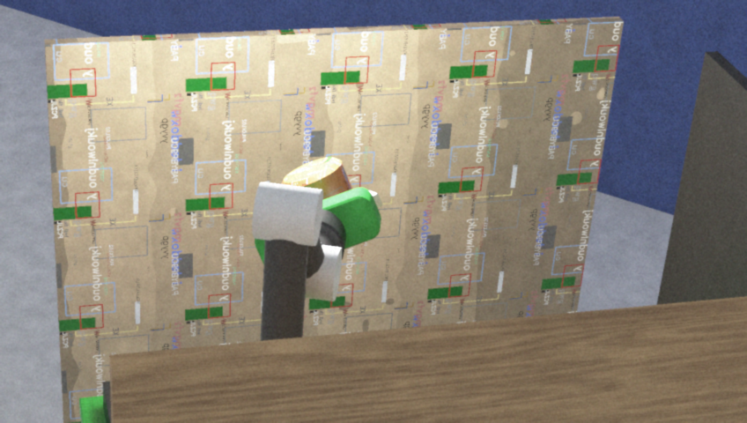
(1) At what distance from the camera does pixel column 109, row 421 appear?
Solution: about 6.7 feet
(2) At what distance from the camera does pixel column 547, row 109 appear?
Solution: about 8.2 feet
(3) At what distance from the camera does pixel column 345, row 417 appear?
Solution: about 4.5 feet
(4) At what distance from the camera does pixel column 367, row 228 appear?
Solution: about 5.9 feet
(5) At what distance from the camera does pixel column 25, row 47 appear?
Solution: about 16.5 feet
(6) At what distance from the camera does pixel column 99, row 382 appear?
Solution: about 8.3 feet
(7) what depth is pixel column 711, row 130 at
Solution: about 7.0 feet
